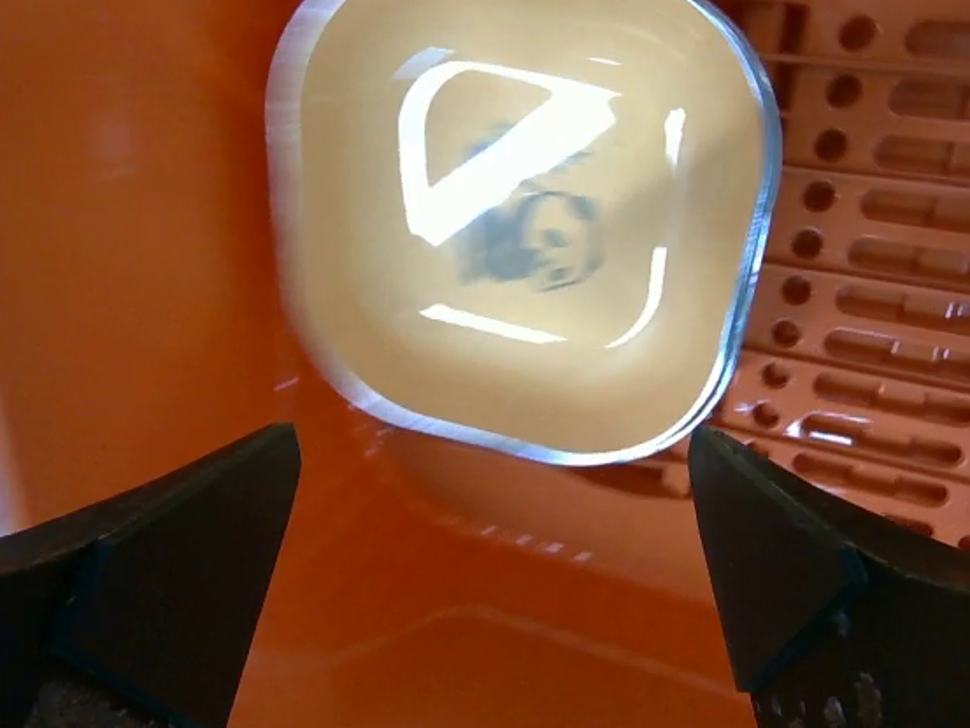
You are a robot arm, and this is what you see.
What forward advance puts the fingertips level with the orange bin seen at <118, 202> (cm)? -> About 6.6cm.
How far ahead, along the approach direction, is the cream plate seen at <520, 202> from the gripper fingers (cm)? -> That'd be 10.3cm.
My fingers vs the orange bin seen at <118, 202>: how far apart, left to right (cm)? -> Around 10.1cm to the left.
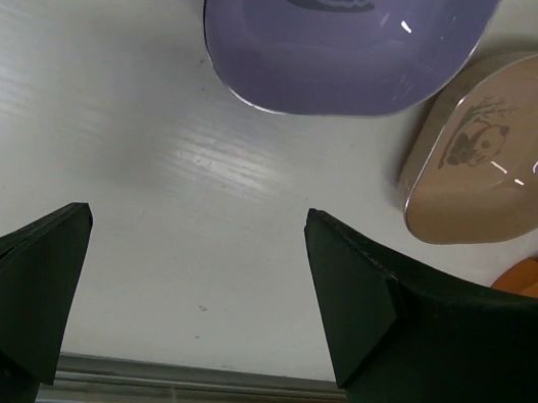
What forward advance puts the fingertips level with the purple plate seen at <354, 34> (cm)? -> About 11.6cm.
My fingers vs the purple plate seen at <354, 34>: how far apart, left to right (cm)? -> Around 8.4cm to the right.
